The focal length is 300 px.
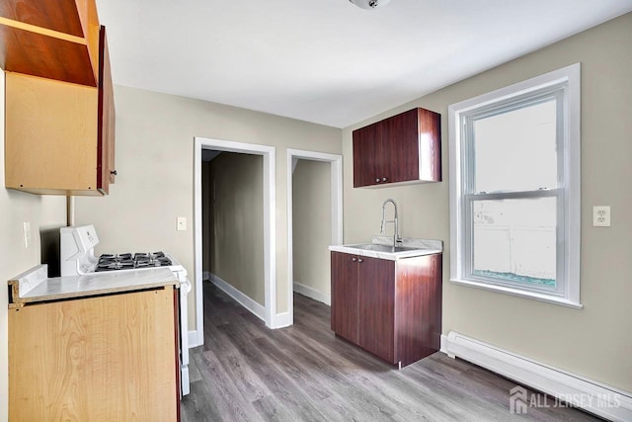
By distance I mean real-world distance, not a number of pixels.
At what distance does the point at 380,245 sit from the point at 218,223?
10.4 ft

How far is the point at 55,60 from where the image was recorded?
3.70 ft

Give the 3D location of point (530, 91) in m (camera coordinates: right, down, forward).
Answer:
(1.52, -0.85, 2.14)

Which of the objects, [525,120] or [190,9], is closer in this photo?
[190,9]

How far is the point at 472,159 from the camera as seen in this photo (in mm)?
2576

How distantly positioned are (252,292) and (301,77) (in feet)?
8.68

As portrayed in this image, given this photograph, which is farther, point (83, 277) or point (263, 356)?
point (263, 356)

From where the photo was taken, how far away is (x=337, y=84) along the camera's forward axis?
2.61 metres

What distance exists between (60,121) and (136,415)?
4.33 ft

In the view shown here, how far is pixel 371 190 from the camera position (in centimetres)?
344

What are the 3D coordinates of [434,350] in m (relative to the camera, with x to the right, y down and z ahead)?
(1.04, 1.22, 2.66)

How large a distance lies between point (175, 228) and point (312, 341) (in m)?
1.69

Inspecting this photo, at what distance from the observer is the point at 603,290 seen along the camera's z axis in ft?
5.92

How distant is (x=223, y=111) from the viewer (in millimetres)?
3045

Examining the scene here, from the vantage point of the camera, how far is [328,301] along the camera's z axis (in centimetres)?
412

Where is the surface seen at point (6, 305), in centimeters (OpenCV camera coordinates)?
(-119, 36, 116)

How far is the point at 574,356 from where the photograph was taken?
192 cm

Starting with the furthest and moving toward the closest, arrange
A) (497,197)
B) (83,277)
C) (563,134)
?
(497,197)
(563,134)
(83,277)

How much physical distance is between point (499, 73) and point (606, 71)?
0.64 metres

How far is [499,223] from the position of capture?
2414 mm

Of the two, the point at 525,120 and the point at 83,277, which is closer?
the point at 83,277

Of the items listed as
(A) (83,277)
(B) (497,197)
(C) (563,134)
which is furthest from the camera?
(B) (497,197)

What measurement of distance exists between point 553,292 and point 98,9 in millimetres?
3262
